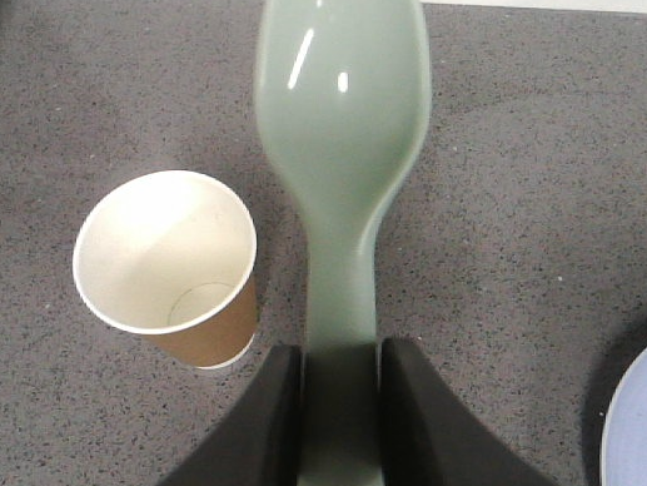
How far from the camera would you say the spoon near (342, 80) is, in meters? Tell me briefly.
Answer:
The spoon near (342, 80) sits about 0.156 m away.
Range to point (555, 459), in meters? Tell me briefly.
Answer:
It's roughly 0.375 m from the lens.
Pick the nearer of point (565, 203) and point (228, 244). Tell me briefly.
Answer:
Point (228, 244) is closer to the camera.
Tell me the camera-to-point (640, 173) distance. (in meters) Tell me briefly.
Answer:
Roughly 0.467 m.
